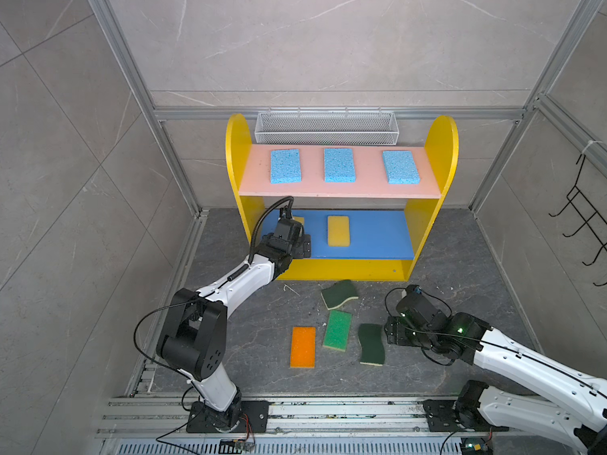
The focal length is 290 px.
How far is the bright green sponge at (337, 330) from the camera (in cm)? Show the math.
Real size: about 11.5 cm
Opposite edges: (333, 349), (341, 311)
Apparent size = sqrt((341 - 333)^2 + (349 - 311)^2) = 39 px
Depth = focal length * real size / apparent size = 290 * 11.5 / 39 = 85.5 cm
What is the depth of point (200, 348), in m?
0.459
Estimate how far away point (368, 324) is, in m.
0.910
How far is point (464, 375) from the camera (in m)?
0.820
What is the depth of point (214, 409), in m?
0.633
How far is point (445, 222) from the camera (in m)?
1.190
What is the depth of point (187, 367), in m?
0.461
